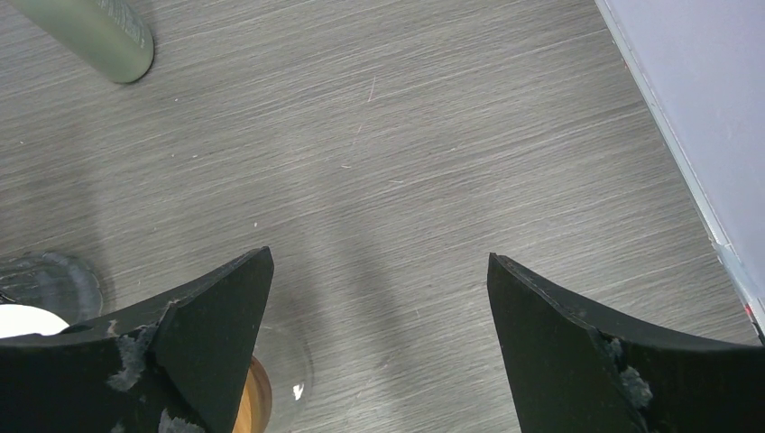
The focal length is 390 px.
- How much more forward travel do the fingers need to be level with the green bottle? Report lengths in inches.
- 9.6 inches.
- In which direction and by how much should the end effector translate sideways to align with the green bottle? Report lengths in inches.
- Left: 9.3 inches.
